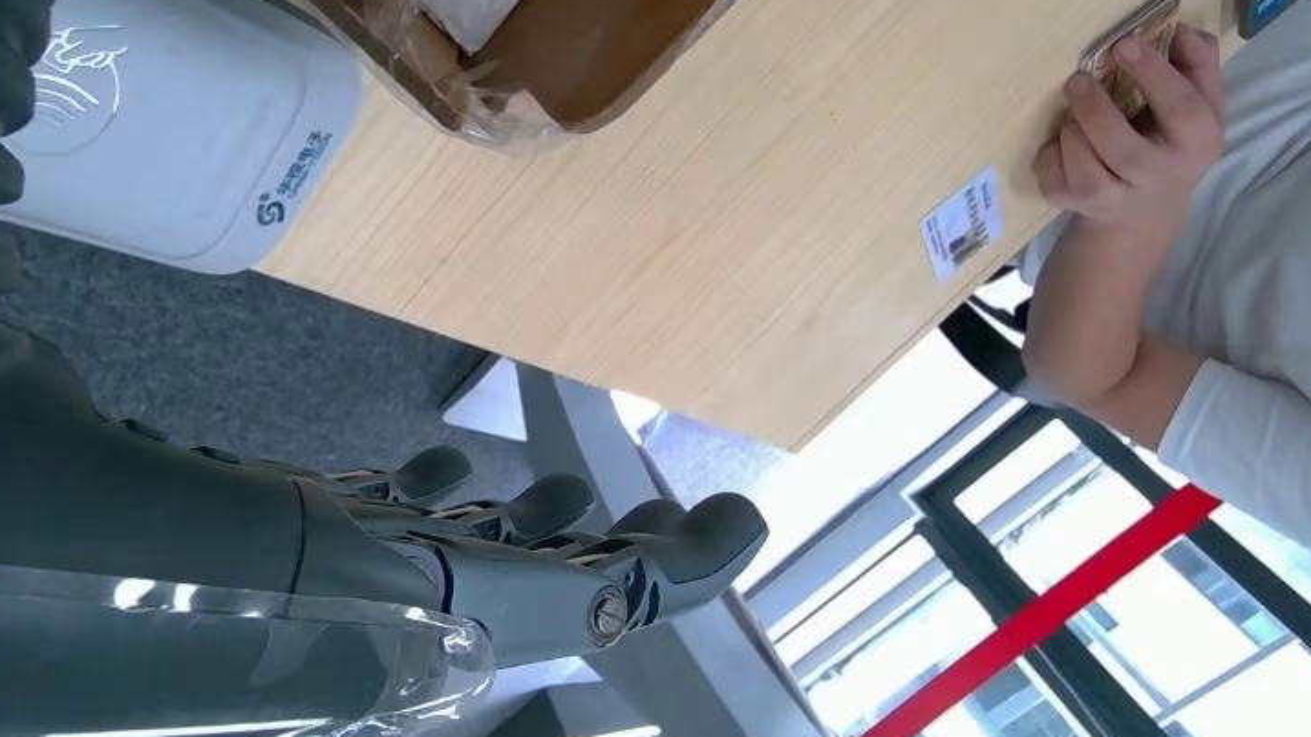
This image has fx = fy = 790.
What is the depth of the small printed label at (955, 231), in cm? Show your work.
True span ≈ 5.7 cm
Edge pixels: (927, 255), (999, 196)
Apparent span = √((999 − 927)² + (255 − 196)²) = 93 px
Distance from the camera = focal length × true span / apparent span = 790 × 5.7 / 93 = 48.4 cm
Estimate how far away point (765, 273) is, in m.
0.435
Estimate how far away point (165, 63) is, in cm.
20.0
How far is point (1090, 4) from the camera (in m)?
0.404
